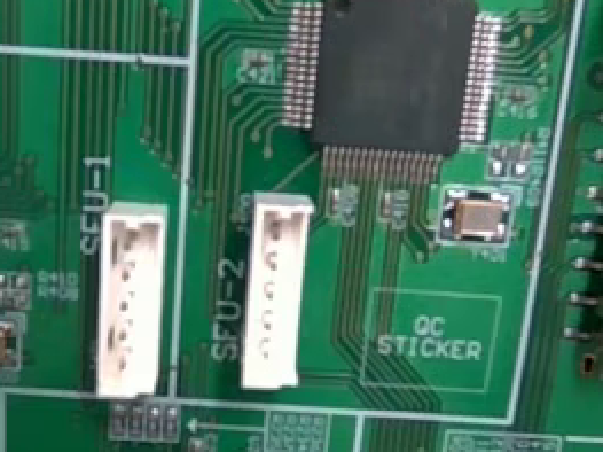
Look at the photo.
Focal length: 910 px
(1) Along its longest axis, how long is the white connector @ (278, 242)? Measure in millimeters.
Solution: Probably 13 millimeters.
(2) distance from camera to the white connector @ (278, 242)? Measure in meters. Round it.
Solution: Estimated at 0.06 meters.
